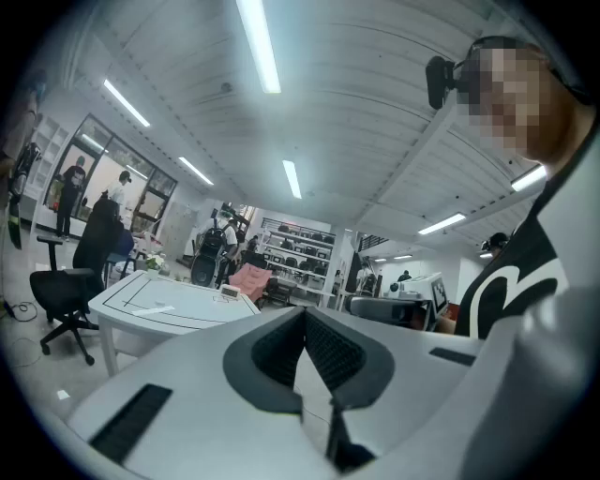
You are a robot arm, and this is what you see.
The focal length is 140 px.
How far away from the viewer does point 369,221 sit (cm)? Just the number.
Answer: 389.9
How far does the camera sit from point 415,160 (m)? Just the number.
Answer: 1.386
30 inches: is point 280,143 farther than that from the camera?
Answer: yes
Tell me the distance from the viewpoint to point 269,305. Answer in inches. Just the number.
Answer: 128.2
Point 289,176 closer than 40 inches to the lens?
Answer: no
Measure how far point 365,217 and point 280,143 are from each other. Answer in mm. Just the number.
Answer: 2594
